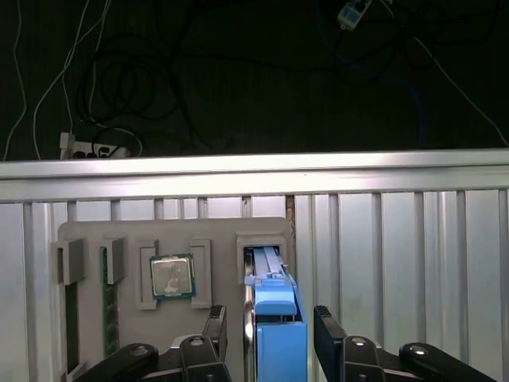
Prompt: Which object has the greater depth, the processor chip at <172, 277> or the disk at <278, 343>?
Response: The processor chip.

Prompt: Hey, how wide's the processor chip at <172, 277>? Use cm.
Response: 3.6 centimeters or so.

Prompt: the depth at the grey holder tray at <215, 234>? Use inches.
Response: 11.0 inches or so.

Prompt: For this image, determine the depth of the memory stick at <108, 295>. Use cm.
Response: Roughly 25.9 centimeters.

